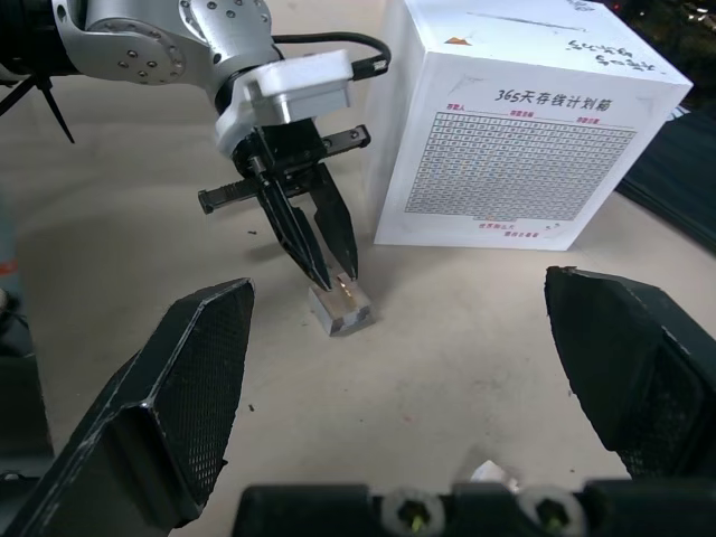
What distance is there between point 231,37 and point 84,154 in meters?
0.167

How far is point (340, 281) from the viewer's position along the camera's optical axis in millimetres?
287

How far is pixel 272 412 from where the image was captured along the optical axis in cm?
23.8

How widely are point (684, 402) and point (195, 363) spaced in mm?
72

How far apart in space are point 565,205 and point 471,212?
6.8cm

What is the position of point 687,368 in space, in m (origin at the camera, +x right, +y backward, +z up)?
(0.046, -0.060, -0.014)

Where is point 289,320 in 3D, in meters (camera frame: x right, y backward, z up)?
(-0.039, -0.277, -0.033)

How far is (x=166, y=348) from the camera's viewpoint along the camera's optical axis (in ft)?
0.218

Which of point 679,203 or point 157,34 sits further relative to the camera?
point 679,203

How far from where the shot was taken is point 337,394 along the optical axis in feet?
0.827

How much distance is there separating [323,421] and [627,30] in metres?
0.329

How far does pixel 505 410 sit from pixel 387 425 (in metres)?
0.075

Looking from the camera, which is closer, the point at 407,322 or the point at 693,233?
the point at 407,322

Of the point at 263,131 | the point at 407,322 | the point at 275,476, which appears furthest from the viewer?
the point at 407,322

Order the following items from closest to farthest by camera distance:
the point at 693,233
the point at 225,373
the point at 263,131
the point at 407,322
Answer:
the point at 225,373
the point at 263,131
the point at 407,322
the point at 693,233

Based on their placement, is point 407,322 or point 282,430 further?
point 407,322

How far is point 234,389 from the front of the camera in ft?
0.289

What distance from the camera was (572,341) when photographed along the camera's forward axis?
89mm

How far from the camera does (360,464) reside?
22.9 cm

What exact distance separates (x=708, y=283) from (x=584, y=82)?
24.2 centimetres

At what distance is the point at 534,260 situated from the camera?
0.353 m

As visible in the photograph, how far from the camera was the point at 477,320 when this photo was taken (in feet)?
1.011

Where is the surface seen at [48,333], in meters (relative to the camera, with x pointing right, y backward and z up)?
(-0.171, -0.248, -0.037)
